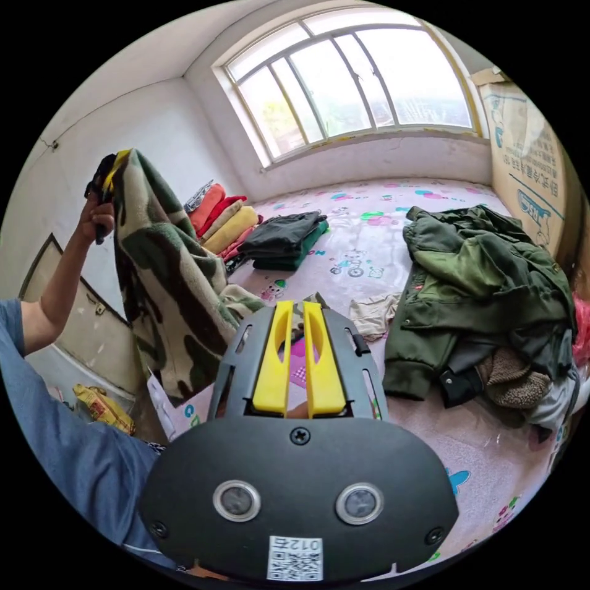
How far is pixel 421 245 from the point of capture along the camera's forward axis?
0.533 metres

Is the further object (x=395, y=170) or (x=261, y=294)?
(x=395, y=170)

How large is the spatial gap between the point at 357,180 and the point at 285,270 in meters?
1.694

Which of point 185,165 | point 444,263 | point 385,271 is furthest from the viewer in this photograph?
point 185,165

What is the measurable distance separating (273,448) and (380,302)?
22.62 inches

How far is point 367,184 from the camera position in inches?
60.36

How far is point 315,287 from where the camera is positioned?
0.704 m

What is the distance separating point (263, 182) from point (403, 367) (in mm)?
2908

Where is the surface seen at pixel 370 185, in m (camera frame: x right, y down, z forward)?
(0.763, -1.122, 1.479)

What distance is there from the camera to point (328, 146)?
1545 millimetres

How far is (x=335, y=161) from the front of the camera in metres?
1.657

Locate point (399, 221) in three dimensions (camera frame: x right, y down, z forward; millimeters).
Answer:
(592, -422, 835)

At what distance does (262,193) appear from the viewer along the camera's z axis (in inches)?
101.22

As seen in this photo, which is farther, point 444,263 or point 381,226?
point 381,226

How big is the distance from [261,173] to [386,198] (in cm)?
198.3

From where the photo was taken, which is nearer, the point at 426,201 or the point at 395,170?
the point at 426,201

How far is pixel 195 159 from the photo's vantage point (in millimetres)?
1780

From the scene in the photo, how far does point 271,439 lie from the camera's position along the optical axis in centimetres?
4.2

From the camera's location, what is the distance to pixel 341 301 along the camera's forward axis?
606 mm

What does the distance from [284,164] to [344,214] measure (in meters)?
1.558

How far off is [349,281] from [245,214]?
0.840 metres

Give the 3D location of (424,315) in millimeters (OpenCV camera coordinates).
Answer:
(340, 52, 377)

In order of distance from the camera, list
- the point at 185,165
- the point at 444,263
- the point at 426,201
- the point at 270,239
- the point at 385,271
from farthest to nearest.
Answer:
the point at 185,165 > the point at 426,201 > the point at 270,239 > the point at 385,271 > the point at 444,263
